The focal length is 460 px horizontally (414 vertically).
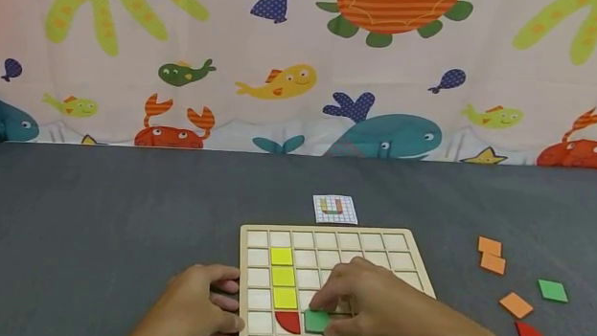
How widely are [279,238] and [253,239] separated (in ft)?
0.11

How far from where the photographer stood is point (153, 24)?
0.58 m

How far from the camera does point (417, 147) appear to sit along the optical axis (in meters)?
0.77

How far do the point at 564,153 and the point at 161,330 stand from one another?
661 mm

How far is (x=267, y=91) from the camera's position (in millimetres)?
675

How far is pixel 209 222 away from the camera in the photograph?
643mm

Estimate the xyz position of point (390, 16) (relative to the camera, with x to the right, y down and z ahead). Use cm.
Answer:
(11.8, -21.5, 59.6)

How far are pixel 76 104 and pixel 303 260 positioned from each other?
16.68 inches

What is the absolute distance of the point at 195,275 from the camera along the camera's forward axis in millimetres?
489

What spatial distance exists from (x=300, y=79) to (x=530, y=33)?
29.5 centimetres

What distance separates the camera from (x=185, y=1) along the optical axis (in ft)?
1.84

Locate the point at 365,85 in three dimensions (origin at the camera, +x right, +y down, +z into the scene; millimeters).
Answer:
(95, -132, 675)

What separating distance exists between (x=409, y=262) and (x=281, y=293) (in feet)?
0.55

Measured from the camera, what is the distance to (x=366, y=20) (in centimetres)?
59.7

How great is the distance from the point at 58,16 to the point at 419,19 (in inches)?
18.79

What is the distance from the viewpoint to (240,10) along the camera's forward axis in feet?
1.88

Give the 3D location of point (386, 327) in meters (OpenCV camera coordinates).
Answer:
(0.076, 0.157, 0.467)

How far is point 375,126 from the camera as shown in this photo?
73.7cm
